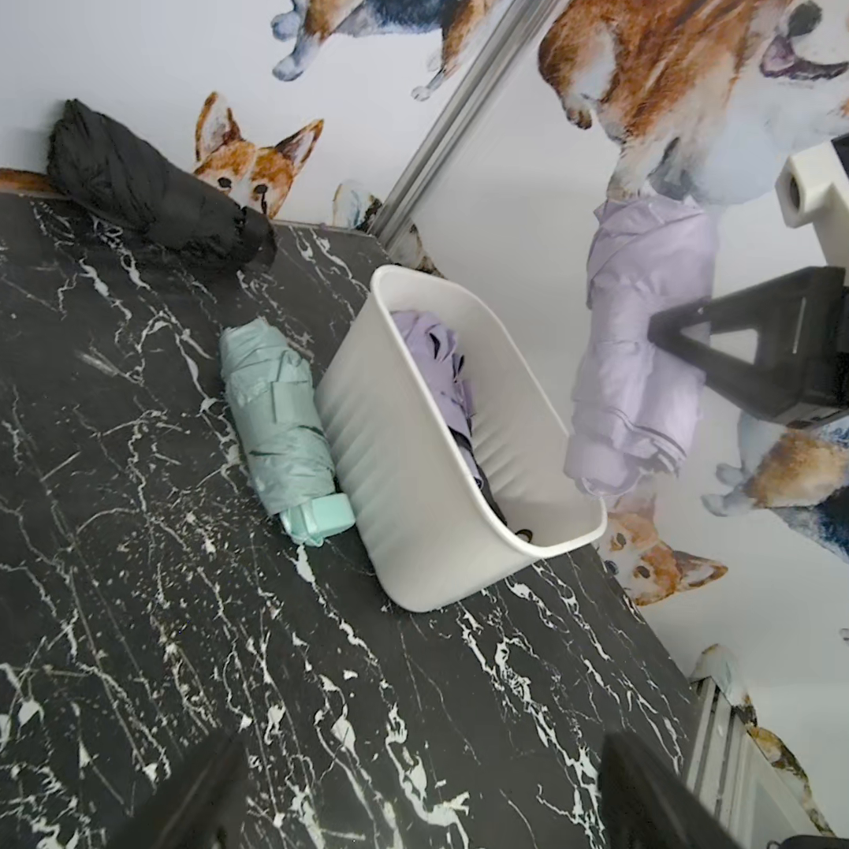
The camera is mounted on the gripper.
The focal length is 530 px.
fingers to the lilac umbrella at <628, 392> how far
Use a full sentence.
Measured at the fingertips, my distance to the lilac umbrella at <628, 392> is 26.3 centimeters.
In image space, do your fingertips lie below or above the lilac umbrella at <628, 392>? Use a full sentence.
The fingertips appear below the lilac umbrella at <628, 392> in the photo.
